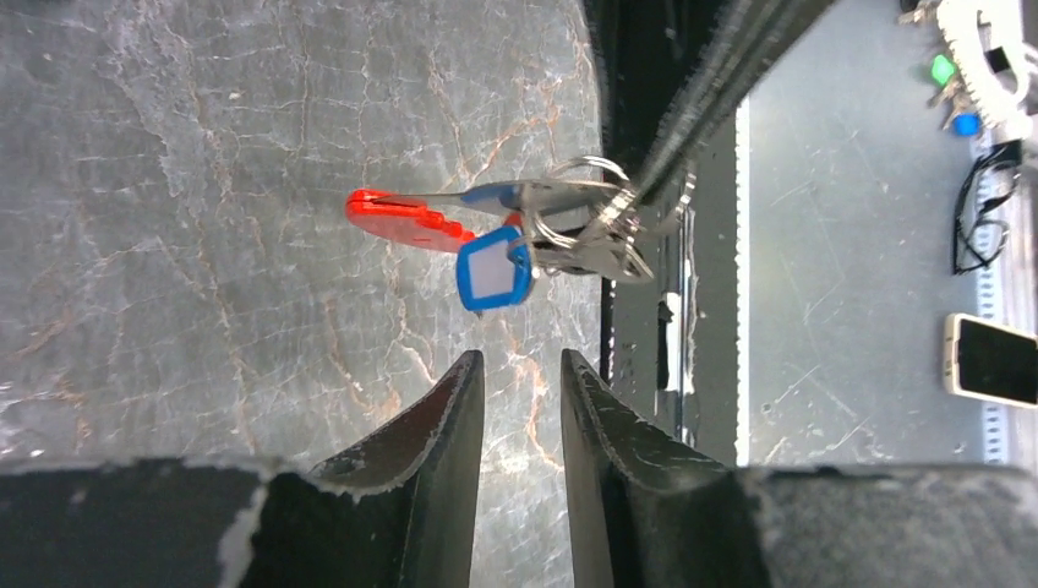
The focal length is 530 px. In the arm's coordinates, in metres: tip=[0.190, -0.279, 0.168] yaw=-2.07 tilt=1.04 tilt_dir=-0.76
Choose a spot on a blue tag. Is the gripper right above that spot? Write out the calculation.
Blue tag: pixel (495, 270)
Going straight down, the gripper lands at: (407, 356)
Error right in the picture ≈ -0.009 m (as if seen from straight overhead; perspective puts the point's pixel right of the landing spot)
Error up in the picture ≈ 0.025 m
Picture right, in the arm's axes = (cos(yaw), sin(yaw)) = (cos(-2.07), sin(-2.07)) = (-0.479, -0.878)
Picture up, in the arm's axes = (-sin(yaw), cos(yaw)) = (0.878, -0.479)
Move = error right × picture right + error up × picture up = -0.009 × (-0.479, -0.878) + 0.025 × (0.878, -0.479) = (0.026, -0.004) m
Goal = tip + move = (0.190, -0.279) + (0.026, -0.004) = (0.216, -0.283) m
Length of the move = √(0.026² + (-0.004)²) = 0.026 m
Lined up (within 0.02 m)? 0.026 ≥ 0.02, so no
